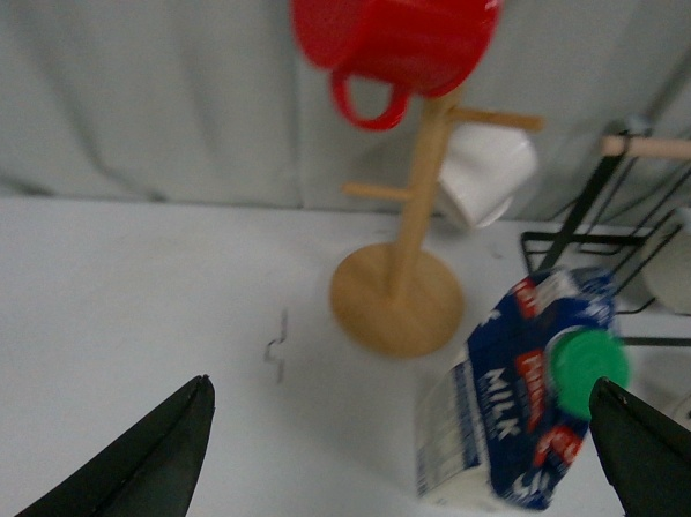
Turn this photo 90° to the right: does the wooden mug tree end up above or below the green cap at (586,357)?
Answer: above
If the gripper were lined up over the wooden mug tree but meant to reach the green cap at (586,357), which way should it shift in the image, left or right?
Answer: right
Does the cup fail to be nearer the camera than the wooden mug tree?
Answer: no
Which fits the blank to make this false, farther from or closer to: 'the green cap at (586,357) is ___ the camera than the wooden mug tree'?
Answer: farther from
After rotating the image 180 degrees, would the cup be shown lower than the green cap at (586,357)?
Answer: yes
